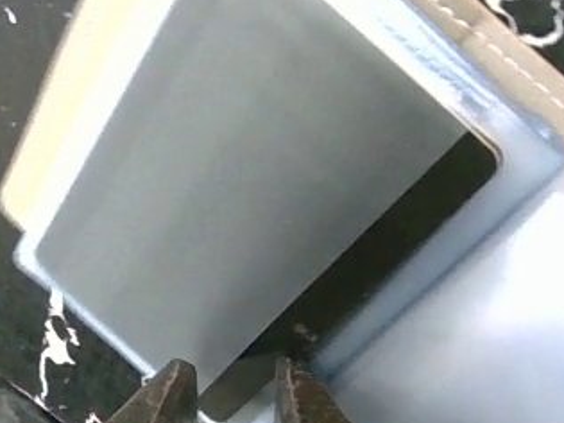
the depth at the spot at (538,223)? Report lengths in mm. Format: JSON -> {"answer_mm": 121}
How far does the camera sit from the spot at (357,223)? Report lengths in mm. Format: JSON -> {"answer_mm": 131}
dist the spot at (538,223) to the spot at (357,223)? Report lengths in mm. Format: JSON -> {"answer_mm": 29}
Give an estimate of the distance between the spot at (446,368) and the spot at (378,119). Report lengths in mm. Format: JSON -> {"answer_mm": 44}
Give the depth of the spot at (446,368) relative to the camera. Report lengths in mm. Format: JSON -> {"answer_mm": 132}
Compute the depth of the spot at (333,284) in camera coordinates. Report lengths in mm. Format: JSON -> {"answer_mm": 137}
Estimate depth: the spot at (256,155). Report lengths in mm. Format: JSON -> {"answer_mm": 136}
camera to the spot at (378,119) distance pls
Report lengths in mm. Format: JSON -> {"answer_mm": 124}
